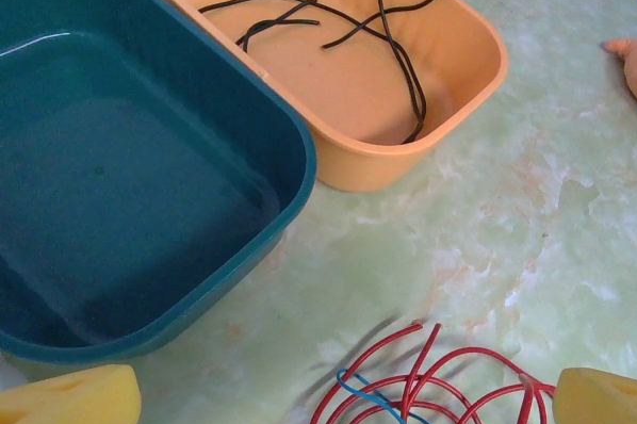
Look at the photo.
### The orange tray at x=346, y=88 is the destination. Which way should the teal bin at x=157, y=168 be pushed: left or right?
A: right
B: left
A

### Advancing 10 centimeters: do the gripper fingertips pass the teal bin at x=157, y=168?
A: Yes
B: No
B

### Which vertical direction in the image leads the gripper away from the orange tray at x=346, y=88?
A: up
B: down
B

### Say the robot moves its gripper 16 centimeters forward in the direction it's pointing. Would the fingertips end up short of where they'd be level with the orange tray at x=346, y=88?
A: Yes
B: No
A

### The teal bin at x=157, y=168 doesn't move. Which direction in the frame, up or down, does the orange tray at x=346, y=88 have to travel to reach it?
A: up
B: down
B

